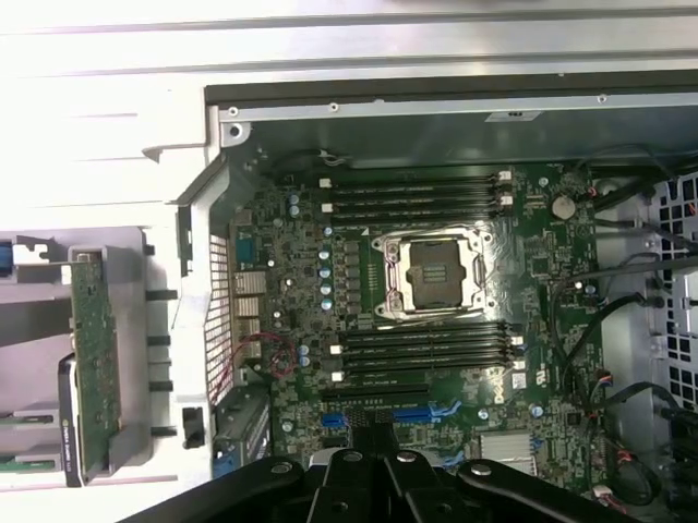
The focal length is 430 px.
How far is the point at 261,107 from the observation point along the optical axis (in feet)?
0.698

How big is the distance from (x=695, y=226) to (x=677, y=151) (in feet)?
0.199

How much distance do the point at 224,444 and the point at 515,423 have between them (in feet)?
0.802

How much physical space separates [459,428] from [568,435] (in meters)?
0.094

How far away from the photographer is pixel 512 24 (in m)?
0.384

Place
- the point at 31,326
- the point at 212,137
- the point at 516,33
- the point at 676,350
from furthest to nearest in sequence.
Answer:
the point at 516,33
the point at 676,350
the point at 31,326
the point at 212,137

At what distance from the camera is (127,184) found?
0.378 metres

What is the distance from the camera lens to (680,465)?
35.0 cm

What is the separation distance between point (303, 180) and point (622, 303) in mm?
288

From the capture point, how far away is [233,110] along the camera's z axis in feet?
0.697

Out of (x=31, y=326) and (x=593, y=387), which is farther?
(x=593, y=387)

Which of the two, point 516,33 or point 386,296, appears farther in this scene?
point 516,33

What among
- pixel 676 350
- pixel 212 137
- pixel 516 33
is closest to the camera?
pixel 212 137

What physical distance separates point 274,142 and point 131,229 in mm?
192

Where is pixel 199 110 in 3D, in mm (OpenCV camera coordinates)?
(-73, -77, 210)

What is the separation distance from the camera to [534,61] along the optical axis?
38.3 cm

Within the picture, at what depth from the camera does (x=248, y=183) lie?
28.4 cm

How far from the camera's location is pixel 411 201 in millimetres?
362

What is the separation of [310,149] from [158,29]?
221mm

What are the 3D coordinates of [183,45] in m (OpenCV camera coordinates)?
(-0.147, -0.199, 0.381)

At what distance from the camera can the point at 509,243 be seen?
0.365 meters

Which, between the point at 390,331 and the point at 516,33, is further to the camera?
the point at 516,33

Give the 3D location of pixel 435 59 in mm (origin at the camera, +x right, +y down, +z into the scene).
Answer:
(79, -186, 383)
